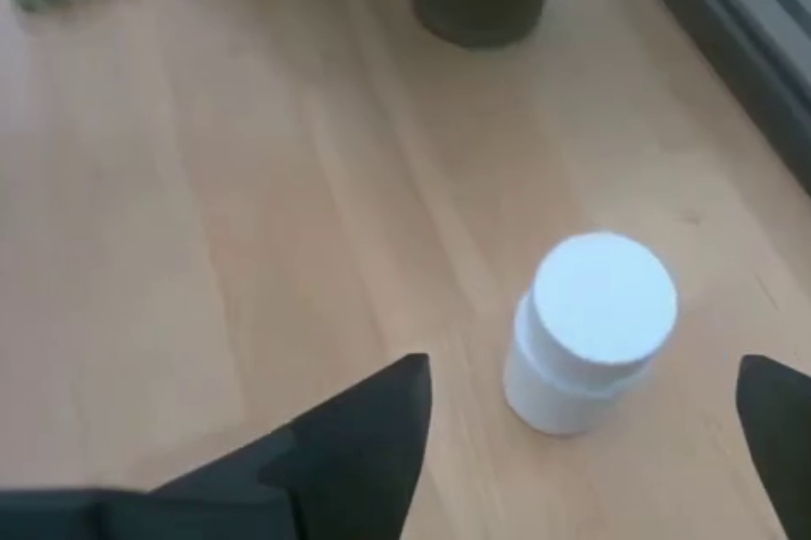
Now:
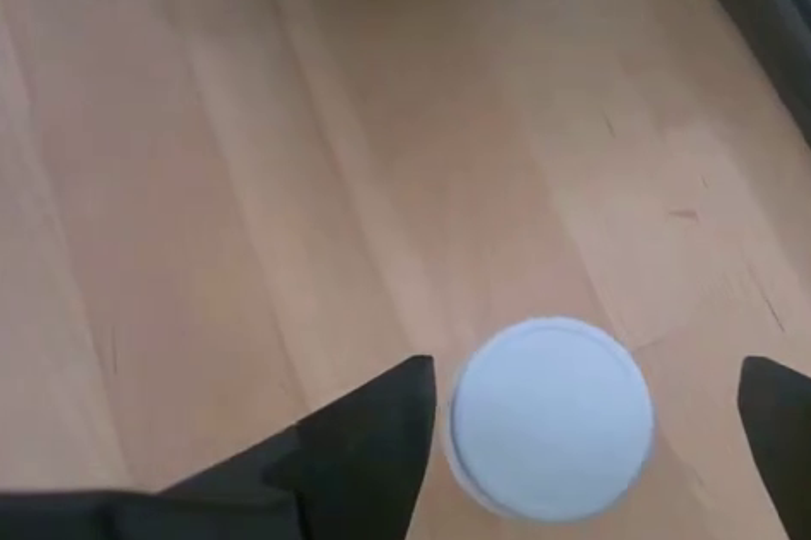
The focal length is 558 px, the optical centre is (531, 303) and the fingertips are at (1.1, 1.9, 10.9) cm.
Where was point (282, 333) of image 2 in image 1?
[372, 302]
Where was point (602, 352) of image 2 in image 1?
[639, 260]
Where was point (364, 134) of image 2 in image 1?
[434, 155]
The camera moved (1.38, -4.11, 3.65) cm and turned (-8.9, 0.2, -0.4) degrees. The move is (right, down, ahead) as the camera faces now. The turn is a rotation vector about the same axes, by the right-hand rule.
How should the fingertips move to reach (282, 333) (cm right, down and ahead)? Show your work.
In image 1: (372, 302)
Lens distortion: small
With the camera's turn undone = (372, 302) rotated by (8.9, -0.2, 0.4) degrees = (368, 213)
Shift in y = 213 − 333 = -120 px
Pixels from centre = 213 − 303 = -90 px
Depth = (focal length × move down − pixels from centre × move ahead) ÷ shift = (558 × (-4.11) − (-90) × 3.65) ÷ (-120) = (-2293.38 − (-328.5)) ÷ (-120) = -1964.88 ÷ (-120) = 16.4 cm
Right of the camera = (x − centre x) × depth ÷ focal length = (282 − 531) × 16.4 ÷ 558 = -7.3 cm
Down from the camera = (y − centre y) × depth ÷ focal length = (333 − 303) × 16.4 ÷ 558 = 0.9 cm
Offset = (right, down, depth) − fingertips = (-7.3, 0.9, 16.4) − (1.1, 1.9, 10.9) = (-8.4, -1.0, 5.5) cm
If I closed now, would that point be between the fingertips? no
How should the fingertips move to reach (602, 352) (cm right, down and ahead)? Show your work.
In image 1: (639, 260)
Lens distortion: small
With the camera's turn undone = (639, 260) rotated by (8.9, -0.2, 0.4) degrees = (640, 172)
Shift in y = 172 − 352 = -180 px
Pixels from centre = 172 − 303 = -131 px
Depth = (focal length × move down − pixels from centre × move ahead) ÷ shift = (558 × (-4.11) − (-131) × 3.65) ÷ (-180) = (-2293.38 − (-478.15)) ÷ (-180) = -1815.23 ÷ (-180) = 10.1 cm
Right of the camera = (x − centre x) × depth ÷ focal length = (602 − 531) × 10.1 ÷ 558 = 1.3 cm
Down from the camera = (y − centre y) × depth ÷ focal length = (352 − 303) × 10.1 ÷ 558 = 0.9 cm
Offset = (right, down, depth) − fingertips = (1.3, 0.9, 10.1) − (1.1, 1.9, 10.9) = (0.2, -1.0, -0.8) cm
If I closed now, would that point be between the fingertips? maybe
